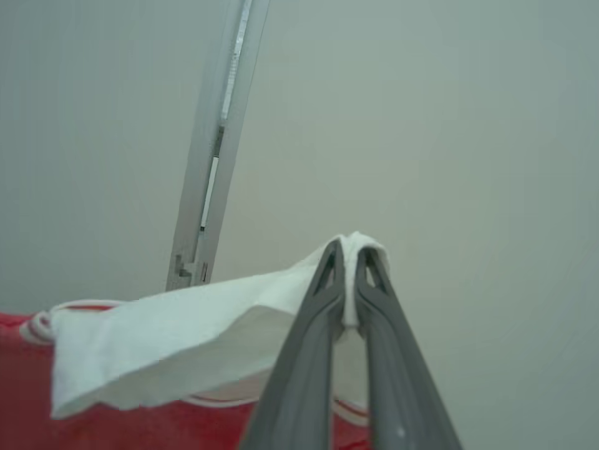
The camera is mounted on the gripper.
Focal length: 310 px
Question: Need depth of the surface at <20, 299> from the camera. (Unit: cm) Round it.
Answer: 63 cm.

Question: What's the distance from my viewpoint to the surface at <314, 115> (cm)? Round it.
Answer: It's 54 cm away.

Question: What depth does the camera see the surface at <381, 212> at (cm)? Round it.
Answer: 53 cm or so.

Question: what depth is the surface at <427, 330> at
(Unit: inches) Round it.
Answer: I'd say 21 in.

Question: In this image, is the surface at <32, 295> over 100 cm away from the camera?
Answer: no

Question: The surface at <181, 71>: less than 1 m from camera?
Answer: yes

